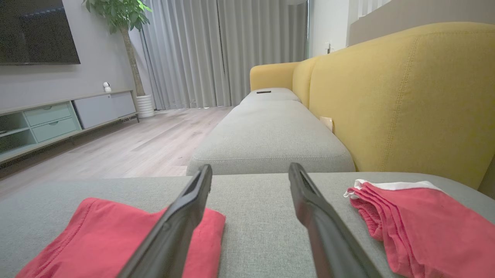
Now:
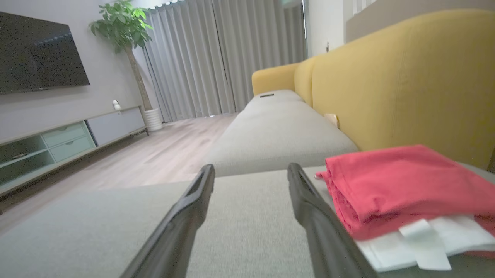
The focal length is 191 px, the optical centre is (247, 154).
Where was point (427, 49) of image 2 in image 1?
[434, 60]
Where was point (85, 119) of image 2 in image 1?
[72, 100]
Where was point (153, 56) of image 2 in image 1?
[150, 40]
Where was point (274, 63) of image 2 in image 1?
[274, 60]
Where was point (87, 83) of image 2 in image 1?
[77, 62]
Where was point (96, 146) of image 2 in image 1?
[82, 129]
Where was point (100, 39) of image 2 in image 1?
[95, 16]
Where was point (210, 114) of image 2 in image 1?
[205, 105]
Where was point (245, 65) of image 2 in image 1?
[244, 59]
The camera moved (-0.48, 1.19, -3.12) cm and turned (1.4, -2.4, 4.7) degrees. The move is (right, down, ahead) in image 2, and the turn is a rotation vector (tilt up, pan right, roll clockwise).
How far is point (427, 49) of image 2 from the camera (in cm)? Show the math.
Match in image 1: (434, 60)
Lens distortion: too large to triangulate
Depth by eye ≈ 41.4 cm
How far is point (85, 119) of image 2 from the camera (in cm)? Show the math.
Match in image 1: (72, 100)
Lens distortion: too large to triangulate
Depth by eye ≈ 201.0 cm
